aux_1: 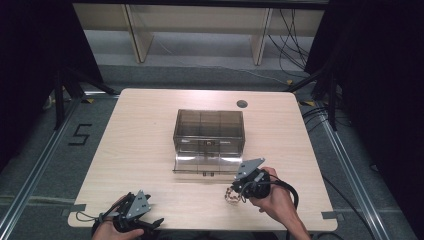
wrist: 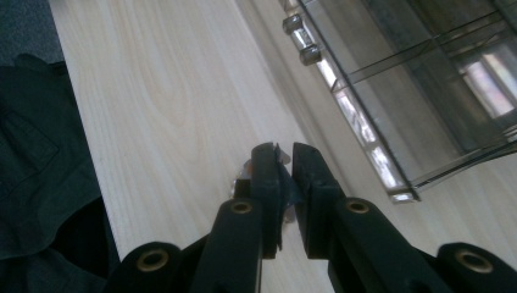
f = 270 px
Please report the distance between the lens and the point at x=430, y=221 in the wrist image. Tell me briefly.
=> It's roughly 18.0 cm from the lens.
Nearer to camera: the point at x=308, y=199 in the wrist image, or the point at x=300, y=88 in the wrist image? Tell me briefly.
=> That's the point at x=308, y=199 in the wrist image.
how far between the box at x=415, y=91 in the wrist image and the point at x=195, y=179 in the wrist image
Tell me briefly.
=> I get 17.2 cm.
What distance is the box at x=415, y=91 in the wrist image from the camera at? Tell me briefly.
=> The depth is 19.6 cm.
